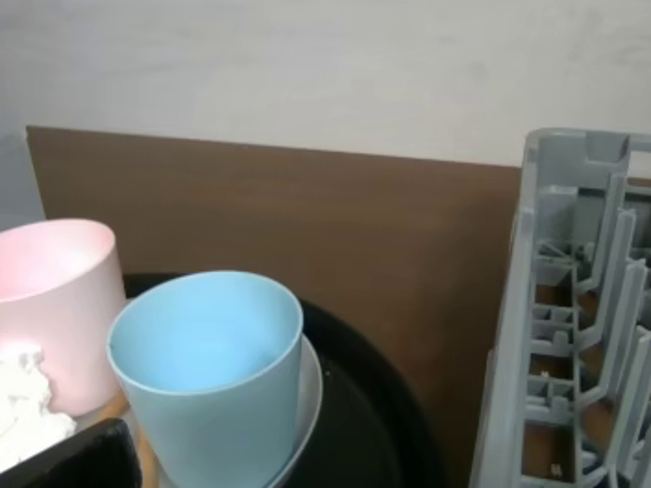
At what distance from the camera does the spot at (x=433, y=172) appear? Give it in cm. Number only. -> 60.1
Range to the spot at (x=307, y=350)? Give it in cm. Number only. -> 34.5
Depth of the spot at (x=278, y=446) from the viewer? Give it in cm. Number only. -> 25.6
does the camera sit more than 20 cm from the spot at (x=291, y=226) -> Yes
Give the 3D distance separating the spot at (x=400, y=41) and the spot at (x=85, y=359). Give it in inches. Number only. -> 16.3
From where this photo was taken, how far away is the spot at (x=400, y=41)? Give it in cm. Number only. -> 57.8
